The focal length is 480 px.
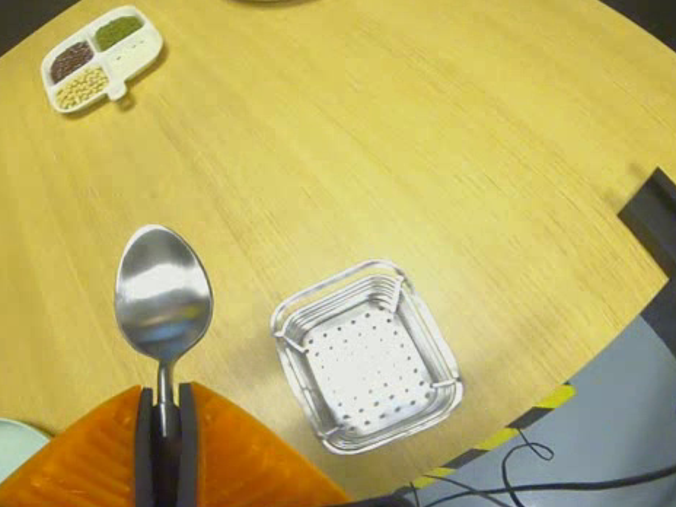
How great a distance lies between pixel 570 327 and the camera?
0.322m

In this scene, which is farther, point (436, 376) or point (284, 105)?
point (284, 105)

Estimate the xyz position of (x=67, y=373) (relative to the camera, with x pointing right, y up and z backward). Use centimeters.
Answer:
(-22.2, -12.6, -35.2)

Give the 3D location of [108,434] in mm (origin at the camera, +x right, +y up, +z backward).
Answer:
(-53, -55, -103)

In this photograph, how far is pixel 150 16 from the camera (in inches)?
21.23

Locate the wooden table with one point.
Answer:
(392,130)

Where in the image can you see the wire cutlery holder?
(366,356)

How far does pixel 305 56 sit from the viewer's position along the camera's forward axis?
46.1cm

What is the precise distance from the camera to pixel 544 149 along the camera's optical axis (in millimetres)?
379

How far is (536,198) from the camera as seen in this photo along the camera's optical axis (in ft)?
1.195

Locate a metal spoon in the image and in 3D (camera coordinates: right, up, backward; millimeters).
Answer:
[163, 302], at (-52, -18, -139)

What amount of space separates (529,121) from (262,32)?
31.4cm

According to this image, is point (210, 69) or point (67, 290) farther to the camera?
point (210, 69)

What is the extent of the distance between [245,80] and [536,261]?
34.3cm

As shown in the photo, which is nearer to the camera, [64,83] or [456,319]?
[456,319]

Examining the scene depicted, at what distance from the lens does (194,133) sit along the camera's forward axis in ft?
1.447

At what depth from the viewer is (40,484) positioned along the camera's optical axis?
76mm

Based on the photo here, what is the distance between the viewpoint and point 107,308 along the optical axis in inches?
14.75

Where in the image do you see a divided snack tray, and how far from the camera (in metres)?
(102, 57), 0.512 metres

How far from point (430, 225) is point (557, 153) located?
13.9 cm

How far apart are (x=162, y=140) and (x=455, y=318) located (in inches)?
13.23
